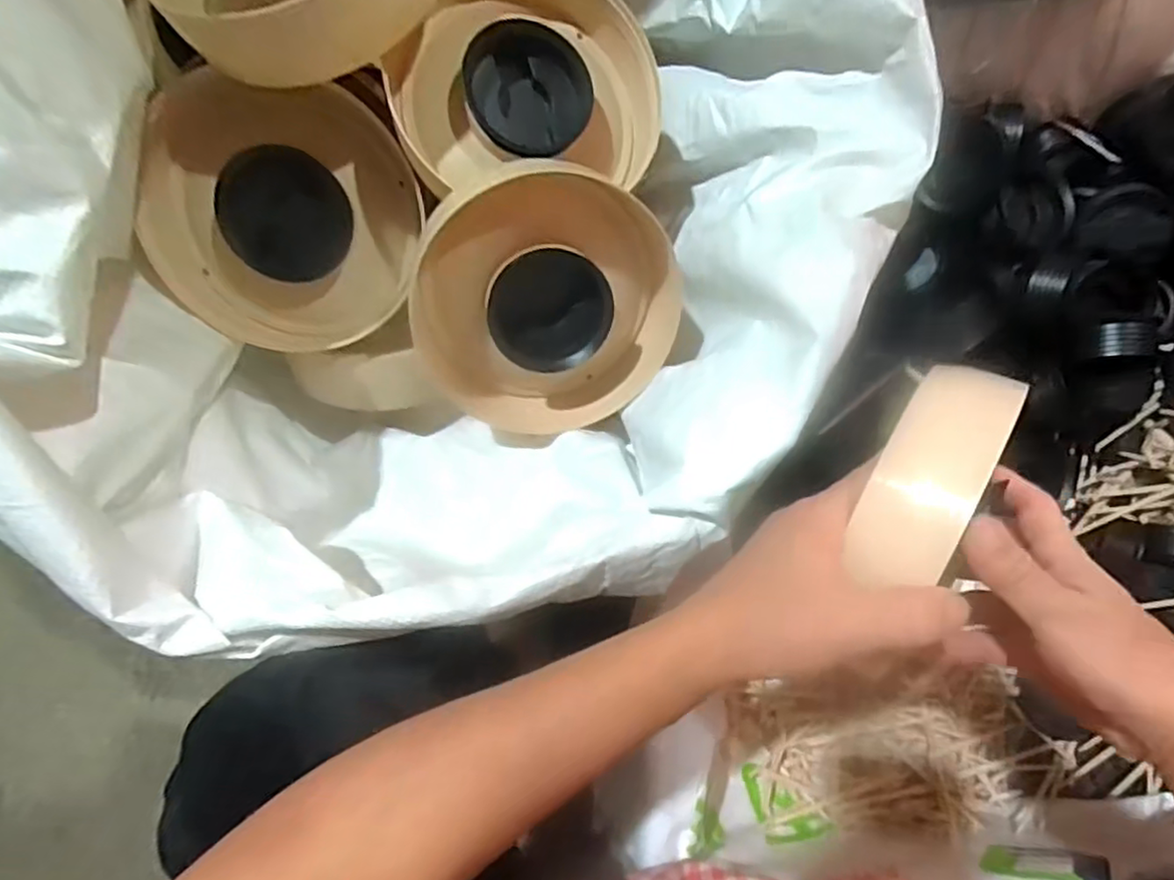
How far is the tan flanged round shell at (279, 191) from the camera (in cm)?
42.3
